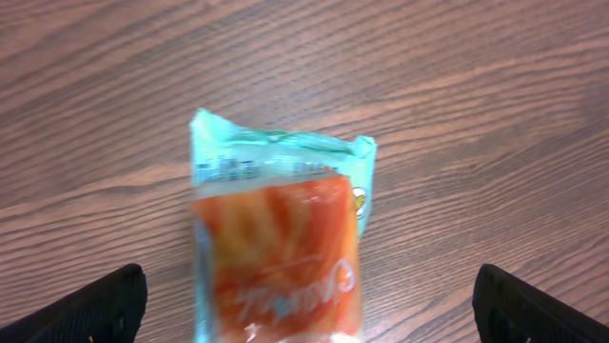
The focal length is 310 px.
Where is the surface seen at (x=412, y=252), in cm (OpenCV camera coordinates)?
(8.3, 6.2, 24.0)

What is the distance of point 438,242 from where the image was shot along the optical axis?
24.2cm

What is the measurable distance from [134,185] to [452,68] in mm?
256

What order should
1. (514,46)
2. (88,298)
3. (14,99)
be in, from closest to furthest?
1. (88,298)
2. (14,99)
3. (514,46)

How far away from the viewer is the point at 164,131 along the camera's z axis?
0.219 meters

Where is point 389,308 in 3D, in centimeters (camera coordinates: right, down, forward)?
(6.5, 10.5, 23.8)

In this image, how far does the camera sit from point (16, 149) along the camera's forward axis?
8.19 inches

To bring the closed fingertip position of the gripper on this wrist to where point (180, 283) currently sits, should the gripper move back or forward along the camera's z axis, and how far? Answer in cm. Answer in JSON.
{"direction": "forward", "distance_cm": 12.5}

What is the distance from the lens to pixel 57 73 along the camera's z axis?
21.1cm

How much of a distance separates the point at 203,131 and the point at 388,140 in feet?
0.510

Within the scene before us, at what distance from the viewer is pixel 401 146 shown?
23.9 cm

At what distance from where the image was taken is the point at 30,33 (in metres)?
0.209

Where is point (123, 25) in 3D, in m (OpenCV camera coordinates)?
(-0.129, -0.104, 0.216)

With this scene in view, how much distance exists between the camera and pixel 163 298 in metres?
0.219

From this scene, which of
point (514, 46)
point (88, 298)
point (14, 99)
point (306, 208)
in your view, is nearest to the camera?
point (88, 298)

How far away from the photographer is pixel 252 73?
0.742 feet

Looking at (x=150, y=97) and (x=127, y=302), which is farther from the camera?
(x=150, y=97)

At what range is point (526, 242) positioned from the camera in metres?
0.251

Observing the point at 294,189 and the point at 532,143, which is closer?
the point at 294,189

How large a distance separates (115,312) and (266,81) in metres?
0.183

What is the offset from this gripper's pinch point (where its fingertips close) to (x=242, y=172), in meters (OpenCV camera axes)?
(-0.023, -0.034, 0.022)

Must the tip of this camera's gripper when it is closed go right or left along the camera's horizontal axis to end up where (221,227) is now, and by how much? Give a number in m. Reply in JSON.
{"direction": "left", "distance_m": 0.026}

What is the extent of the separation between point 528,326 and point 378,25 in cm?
22.6

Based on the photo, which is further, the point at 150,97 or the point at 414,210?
the point at 414,210

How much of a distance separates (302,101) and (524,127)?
0.605ft

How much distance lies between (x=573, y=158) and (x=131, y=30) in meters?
0.361

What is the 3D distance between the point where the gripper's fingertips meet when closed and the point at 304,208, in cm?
2.3
